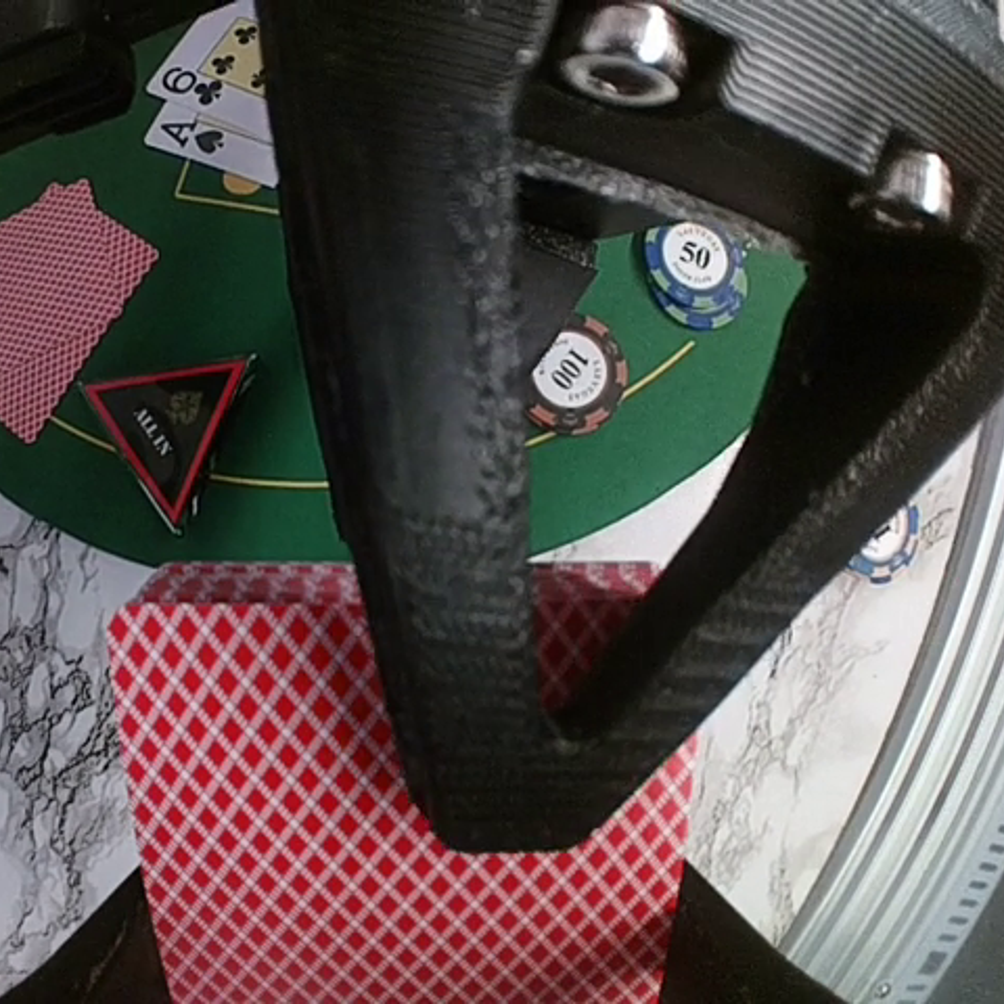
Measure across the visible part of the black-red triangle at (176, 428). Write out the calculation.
Real size ~ 4.8 cm
Edge pixels: (167, 373), (190, 509)
Size in the image = sqrt((190 - 167)**2 + (509 - 373)**2) = 138 px
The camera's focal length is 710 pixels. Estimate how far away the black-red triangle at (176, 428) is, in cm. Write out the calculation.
Distance = focal length * real size / size in the image = 710 * 4.8 / 138 = 24.7 cm
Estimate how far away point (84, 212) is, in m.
0.238
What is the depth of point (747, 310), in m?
0.237
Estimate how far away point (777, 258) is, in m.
0.237
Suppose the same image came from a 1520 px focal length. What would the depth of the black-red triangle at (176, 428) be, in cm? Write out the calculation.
Distance = focal length * real size / size in the image = 1520 * 4.8 / 138 = 52.9 cm
